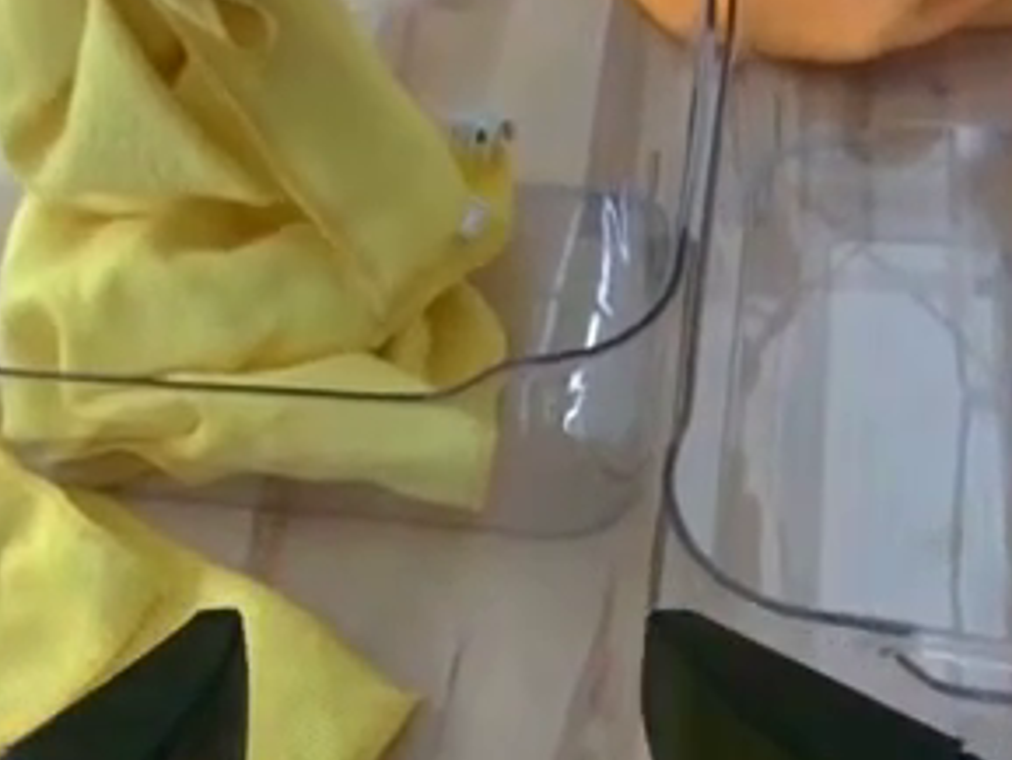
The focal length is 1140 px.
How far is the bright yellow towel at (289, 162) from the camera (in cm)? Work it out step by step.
True span ≈ 16.0 cm
Edges: (8, 162), (502, 162)
Apparent span = 502 - 8 = 494 px
Distance = focal length × true span / apparent span = 1140 × 16.0 / 494 = 36.9 cm
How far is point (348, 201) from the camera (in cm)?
32.3
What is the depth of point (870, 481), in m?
0.336
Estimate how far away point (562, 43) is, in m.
0.467
